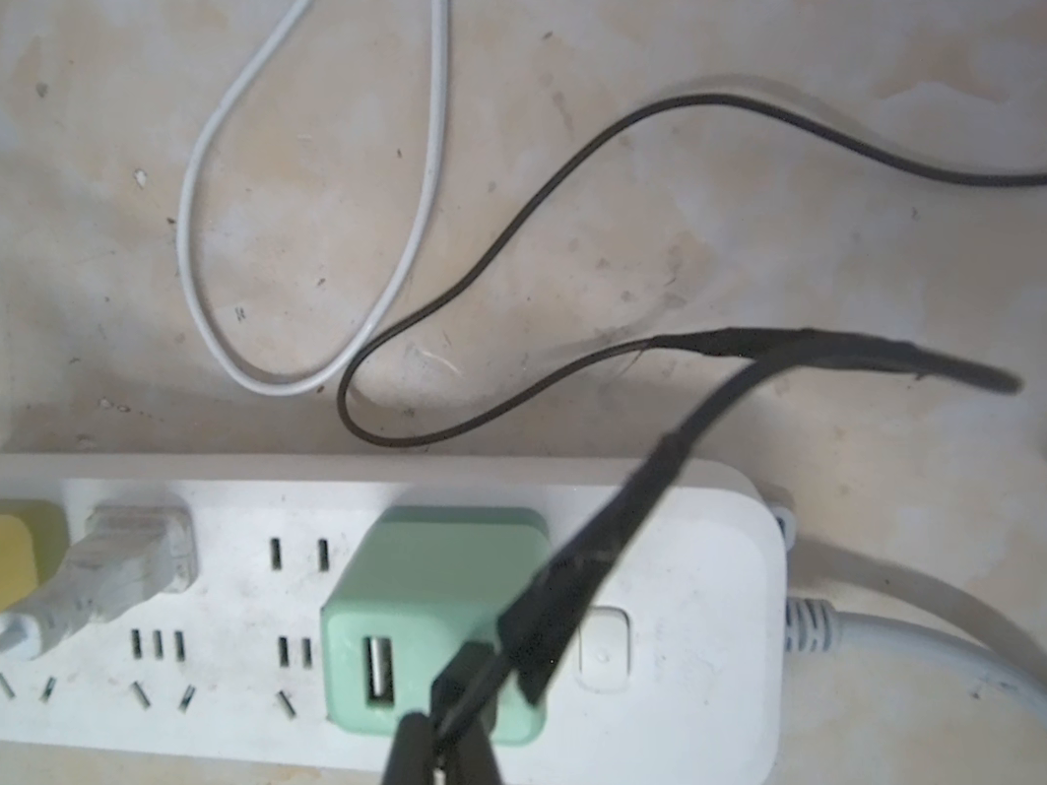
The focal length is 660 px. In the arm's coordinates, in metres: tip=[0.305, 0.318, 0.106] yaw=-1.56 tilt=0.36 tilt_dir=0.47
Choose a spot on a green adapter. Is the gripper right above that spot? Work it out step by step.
Green adapter: at (444, 565)
Where the gripper would land: (469, 616)
Error right in the picture ≈ -0.007 m
Error up in the picture ≈ 0.002 m
Picture right, in the arm's axes = (cos(yaw), sin(yaw)) = (cos(-1.56), sin(-1.56)) = (0.011, -1.000)
Picture up, in the arm's axes = (-sin(yaw), cos(yaw)) = (1.000, 0.011)
Move = error right × picture right + error up × picture up = -0.007 × (0.011, -1.000) + 0.002 × (1.000, 0.011) = (0.002, 0.007) m
Goal = tip + move = (0.305, 0.318) + (0.002, 0.007) = (0.307, 0.325) m
Length of the move = √(0.002² + 0.007²) = 0.007 m
Lined up (within 0.02 m)? 0.007 < 0.02, so yes
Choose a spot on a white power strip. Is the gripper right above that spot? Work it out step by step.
White power strip: at (201, 676)
Where the gripper would land: (469, 616)
Error right in the picture ≈ -0.075 m
Error up in the picture ≈ -0.045 m
Picture right, in the arm's axes = (cos(yaw), sin(yaw)) = (cos(-1.56), sin(-1.56)) = (0.011, -1.000)
Picture up, in the arm's axes = (-sin(yaw), cos(yaw)) = (1.000, 0.011)
Move = error right × picture right + error up × picture up = -0.075 × (0.011, -1.000) + (-0.045) × (1.000, 0.011) = (-0.046, 0.075) m
Goal = tip + move = (0.305, 0.318) + (-0.046, 0.075) = (0.259, 0.393) m
Length of the move = √((-0.046)² + 0.075²) = 0.088 m
Lined up (within 0.02 m)? 0.088 ≥ 0.02, so no
